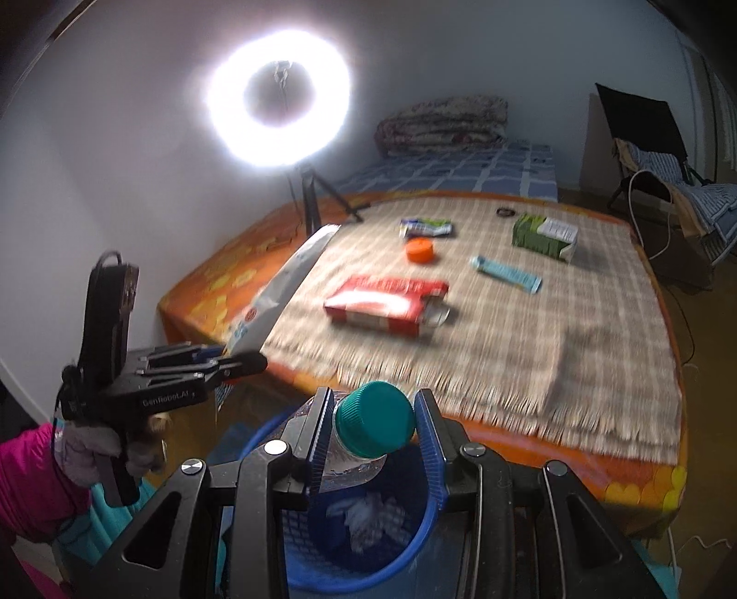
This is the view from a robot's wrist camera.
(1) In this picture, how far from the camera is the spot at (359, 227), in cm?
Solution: Approximately 61.8 cm
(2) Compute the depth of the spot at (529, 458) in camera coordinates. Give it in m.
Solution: Approximately 0.198 m
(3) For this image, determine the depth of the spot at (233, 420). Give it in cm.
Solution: Approximately 70.8 cm
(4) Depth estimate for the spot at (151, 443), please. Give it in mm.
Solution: Approximately 154 mm
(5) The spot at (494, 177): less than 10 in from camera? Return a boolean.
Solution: False
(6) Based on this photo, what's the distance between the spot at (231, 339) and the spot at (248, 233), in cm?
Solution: Approximately 82.6 cm
